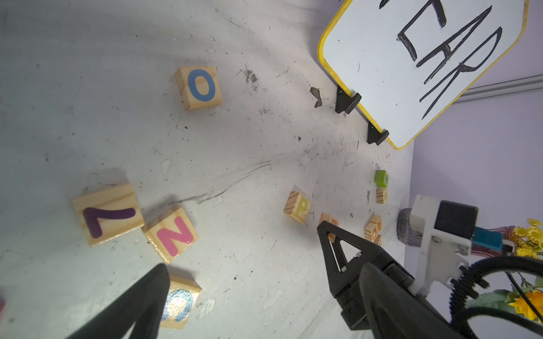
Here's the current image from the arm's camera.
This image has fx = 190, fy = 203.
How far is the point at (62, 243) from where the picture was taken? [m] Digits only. 0.117
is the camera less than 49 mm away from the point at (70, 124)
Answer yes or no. no
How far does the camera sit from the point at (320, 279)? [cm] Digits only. 30.3
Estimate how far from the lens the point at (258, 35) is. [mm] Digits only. 213
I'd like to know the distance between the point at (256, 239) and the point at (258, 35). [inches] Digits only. 8.5
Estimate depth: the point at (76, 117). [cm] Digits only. 12.0
